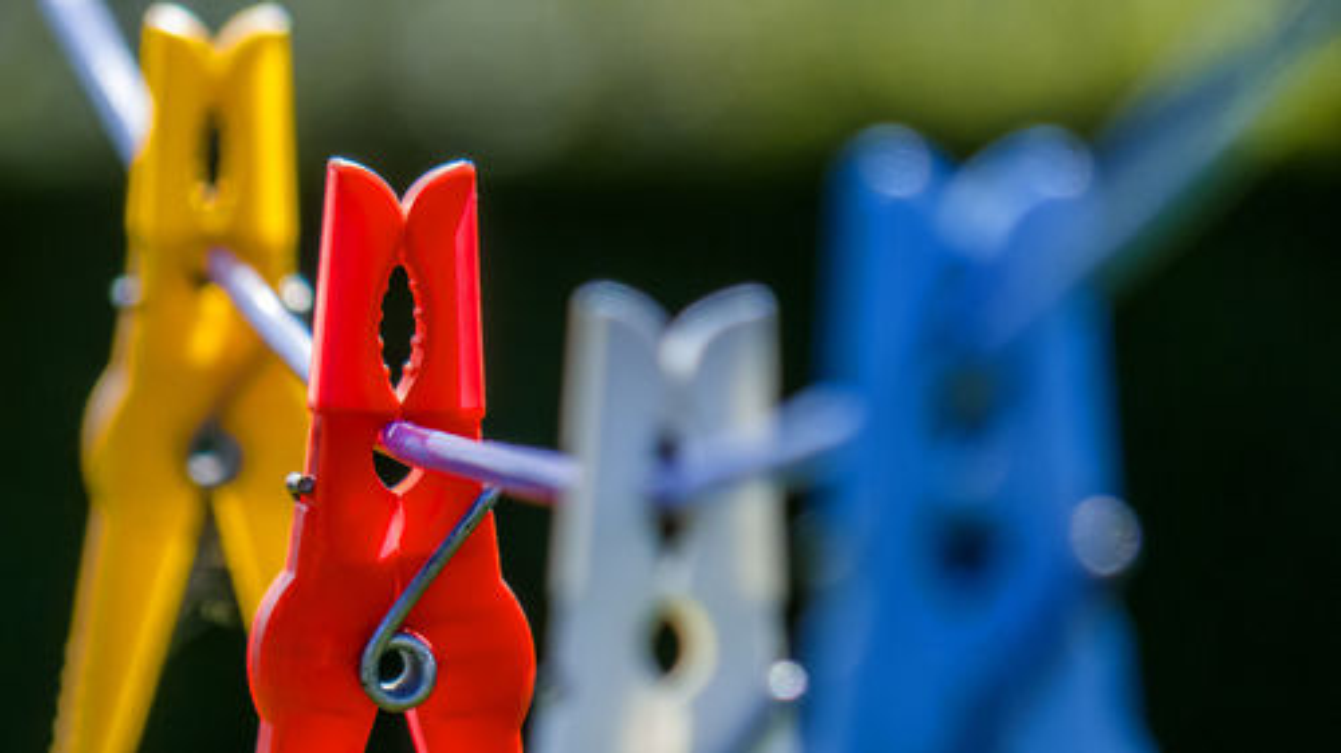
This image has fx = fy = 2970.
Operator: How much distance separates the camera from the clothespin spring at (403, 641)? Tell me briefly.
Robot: Somewhere near 0.259 m.
